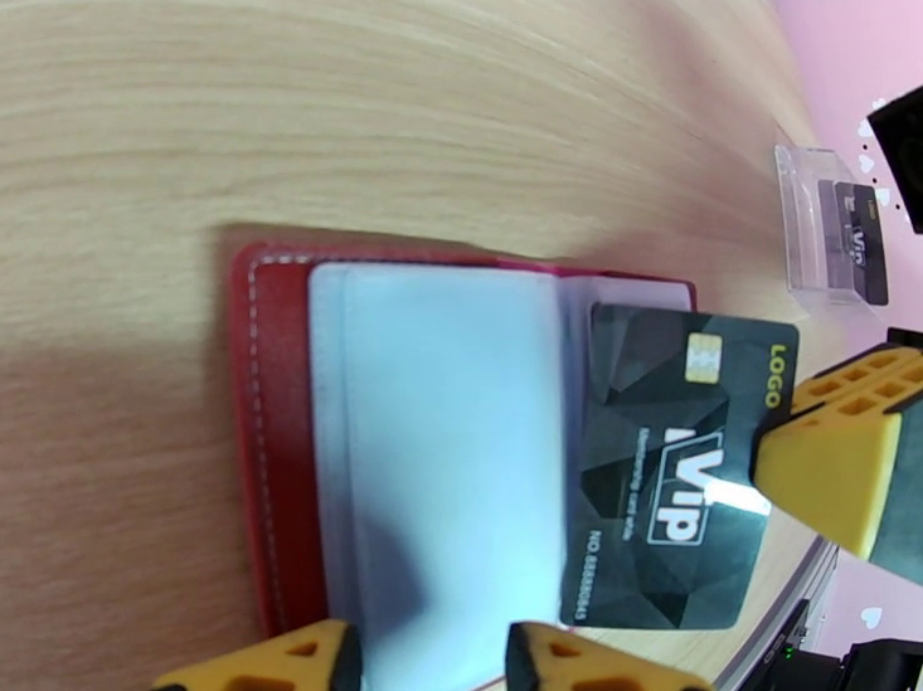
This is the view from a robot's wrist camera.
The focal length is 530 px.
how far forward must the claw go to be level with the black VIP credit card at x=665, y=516 around 3.2 centimetres
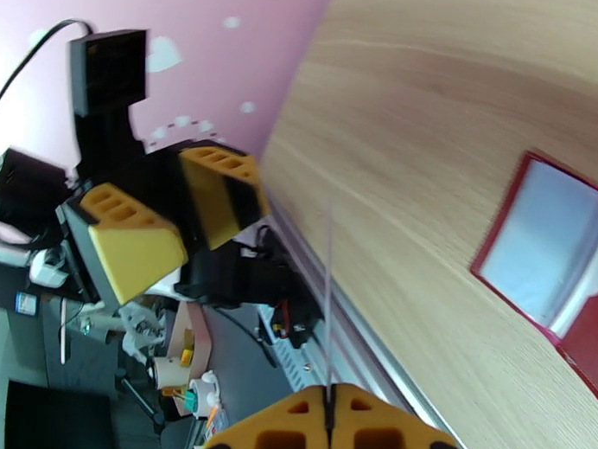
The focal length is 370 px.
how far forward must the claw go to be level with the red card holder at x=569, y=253 around 10.6 centimetres
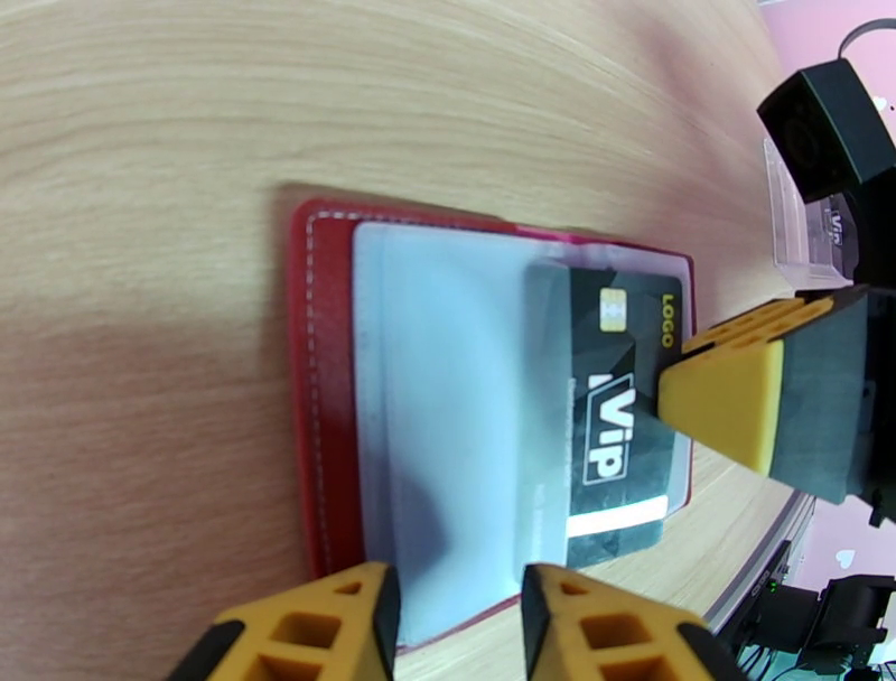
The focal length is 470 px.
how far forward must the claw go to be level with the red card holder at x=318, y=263 around 2.3 centimetres
